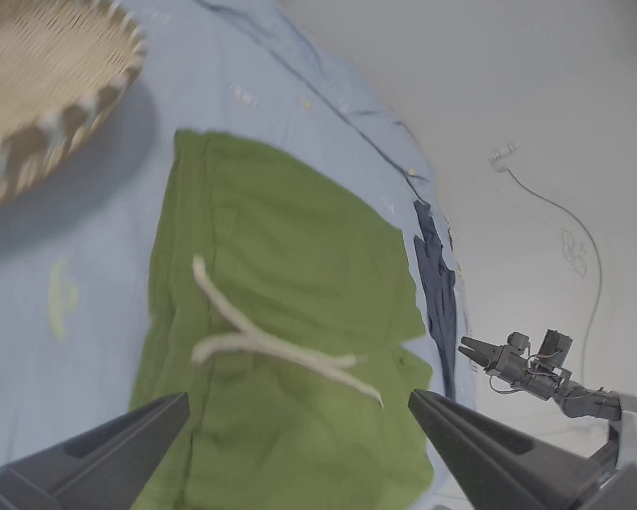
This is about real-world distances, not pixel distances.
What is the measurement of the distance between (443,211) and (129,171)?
1.427 meters

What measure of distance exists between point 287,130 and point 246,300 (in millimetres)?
300

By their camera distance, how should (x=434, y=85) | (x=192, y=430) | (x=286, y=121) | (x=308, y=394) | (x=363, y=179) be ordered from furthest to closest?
(x=434, y=85)
(x=363, y=179)
(x=286, y=121)
(x=308, y=394)
(x=192, y=430)

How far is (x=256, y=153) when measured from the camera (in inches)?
10.31

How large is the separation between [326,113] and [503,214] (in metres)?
1.021

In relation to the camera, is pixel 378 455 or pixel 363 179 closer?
pixel 378 455

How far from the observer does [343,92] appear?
586mm

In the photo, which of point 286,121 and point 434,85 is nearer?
point 286,121

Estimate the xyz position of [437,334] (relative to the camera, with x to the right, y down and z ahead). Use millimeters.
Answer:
(298, 191, 544)

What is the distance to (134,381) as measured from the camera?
113 mm

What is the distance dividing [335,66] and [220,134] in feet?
1.908

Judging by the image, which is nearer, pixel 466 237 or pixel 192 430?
pixel 192 430

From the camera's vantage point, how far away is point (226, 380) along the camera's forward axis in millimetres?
137

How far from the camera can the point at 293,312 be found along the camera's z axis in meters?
0.211

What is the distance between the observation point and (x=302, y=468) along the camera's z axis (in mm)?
150

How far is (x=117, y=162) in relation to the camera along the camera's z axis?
0.151 metres

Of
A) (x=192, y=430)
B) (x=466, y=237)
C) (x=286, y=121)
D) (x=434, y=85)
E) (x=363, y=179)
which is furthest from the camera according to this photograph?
(x=434, y=85)

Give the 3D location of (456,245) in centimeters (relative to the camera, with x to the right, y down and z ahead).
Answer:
(70.4, -6.1, 114.3)

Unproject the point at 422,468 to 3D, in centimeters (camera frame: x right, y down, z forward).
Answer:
(19.8, 37.4, 31.4)

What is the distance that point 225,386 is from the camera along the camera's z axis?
0.442 feet

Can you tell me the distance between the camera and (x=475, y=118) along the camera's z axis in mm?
1480

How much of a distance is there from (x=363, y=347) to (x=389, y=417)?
12.2cm

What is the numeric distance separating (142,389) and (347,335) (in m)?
0.198
